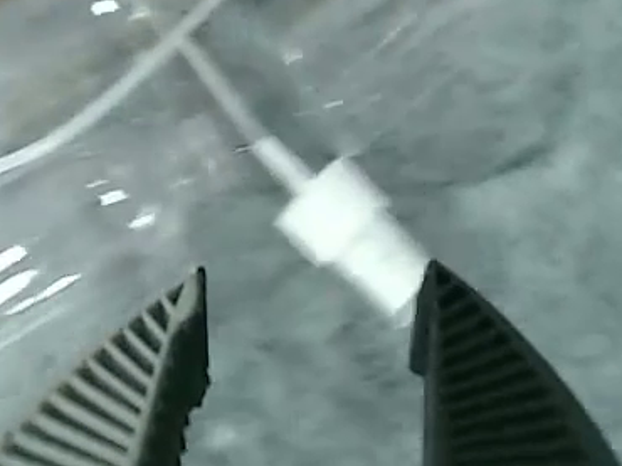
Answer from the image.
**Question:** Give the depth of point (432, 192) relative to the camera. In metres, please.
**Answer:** 0.240

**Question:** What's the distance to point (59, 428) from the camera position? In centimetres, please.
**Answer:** 9.6

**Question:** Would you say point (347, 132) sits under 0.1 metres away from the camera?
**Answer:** No.

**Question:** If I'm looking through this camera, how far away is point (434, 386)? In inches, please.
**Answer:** 4.0

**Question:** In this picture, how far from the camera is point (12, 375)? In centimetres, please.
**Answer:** 23.6

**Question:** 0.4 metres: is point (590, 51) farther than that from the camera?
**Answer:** No.

